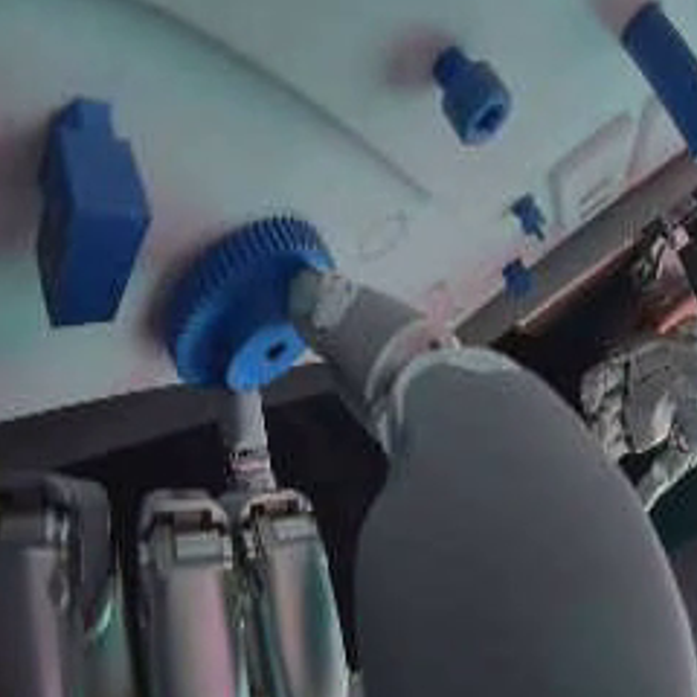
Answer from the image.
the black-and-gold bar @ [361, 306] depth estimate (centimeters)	not in the image
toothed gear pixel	[248, 297]
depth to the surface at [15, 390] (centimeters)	9.5
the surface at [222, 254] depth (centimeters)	10.8
